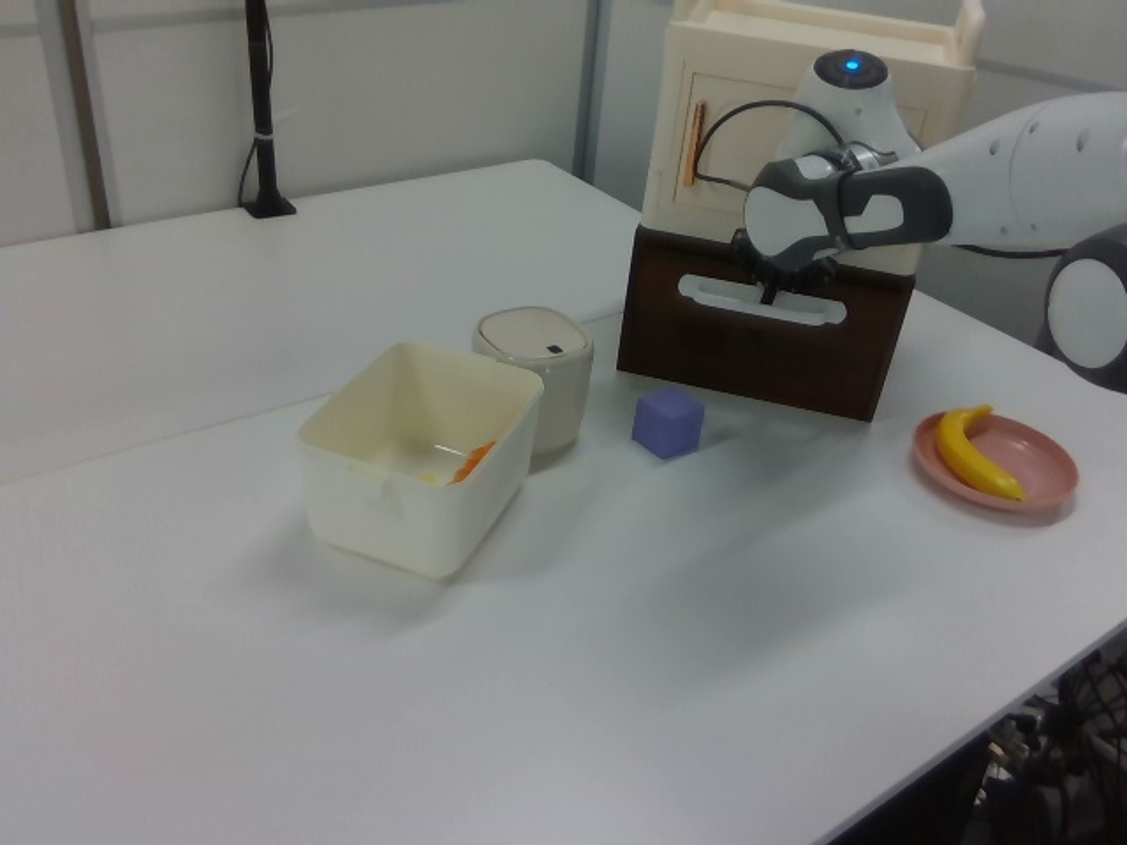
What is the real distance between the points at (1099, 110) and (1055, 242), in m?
0.10
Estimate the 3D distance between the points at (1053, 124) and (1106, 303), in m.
0.17
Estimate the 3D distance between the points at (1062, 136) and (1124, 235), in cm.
11.3
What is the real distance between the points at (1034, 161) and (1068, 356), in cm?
15.6
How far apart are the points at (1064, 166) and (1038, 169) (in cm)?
2.2
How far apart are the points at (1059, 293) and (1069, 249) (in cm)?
12.3
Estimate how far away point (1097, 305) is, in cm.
63.8
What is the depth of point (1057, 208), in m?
0.74
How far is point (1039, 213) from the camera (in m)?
0.75
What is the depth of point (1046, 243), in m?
0.78
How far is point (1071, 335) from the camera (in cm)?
66.0
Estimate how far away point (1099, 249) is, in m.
0.65
